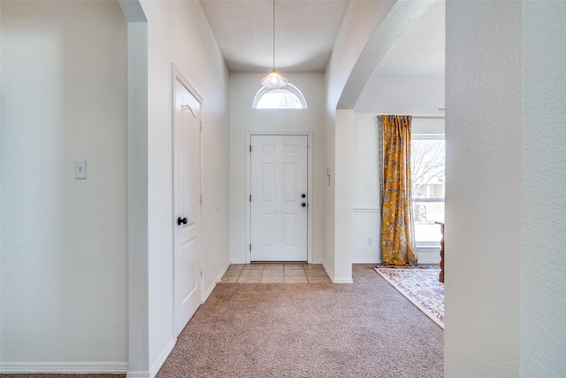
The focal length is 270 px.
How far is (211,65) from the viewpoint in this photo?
3.05m

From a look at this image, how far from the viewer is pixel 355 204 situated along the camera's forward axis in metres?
4.21

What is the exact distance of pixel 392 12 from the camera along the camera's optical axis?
5.16 ft

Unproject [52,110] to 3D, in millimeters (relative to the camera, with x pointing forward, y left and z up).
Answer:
(1637, 1397, 477)

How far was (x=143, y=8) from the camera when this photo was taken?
58.7 inches

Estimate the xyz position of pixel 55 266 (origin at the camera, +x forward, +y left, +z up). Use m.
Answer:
(1.64, 1.39, -0.47)

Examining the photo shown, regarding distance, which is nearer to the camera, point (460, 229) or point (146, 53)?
point (460, 229)

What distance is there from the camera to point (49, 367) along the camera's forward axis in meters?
1.65

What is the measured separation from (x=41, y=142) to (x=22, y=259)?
28.6 inches

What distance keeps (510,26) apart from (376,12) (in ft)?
4.44

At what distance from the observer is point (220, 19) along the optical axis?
2.83 m

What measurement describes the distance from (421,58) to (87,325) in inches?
165

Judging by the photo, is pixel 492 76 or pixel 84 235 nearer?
pixel 492 76

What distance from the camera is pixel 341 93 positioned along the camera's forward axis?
287cm

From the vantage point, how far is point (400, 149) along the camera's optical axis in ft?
13.4

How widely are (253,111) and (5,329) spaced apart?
345 cm

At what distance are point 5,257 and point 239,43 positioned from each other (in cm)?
299

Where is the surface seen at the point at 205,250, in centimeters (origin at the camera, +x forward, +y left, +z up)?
(276, 79, -62)

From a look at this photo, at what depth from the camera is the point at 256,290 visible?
9.88 ft

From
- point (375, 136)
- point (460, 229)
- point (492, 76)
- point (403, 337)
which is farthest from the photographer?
point (375, 136)

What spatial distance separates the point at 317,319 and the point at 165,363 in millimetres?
1228

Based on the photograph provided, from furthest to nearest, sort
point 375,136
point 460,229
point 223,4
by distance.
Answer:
point 375,136 → point 223,4 → point 460,229

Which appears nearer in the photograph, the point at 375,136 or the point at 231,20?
the point at 231,20
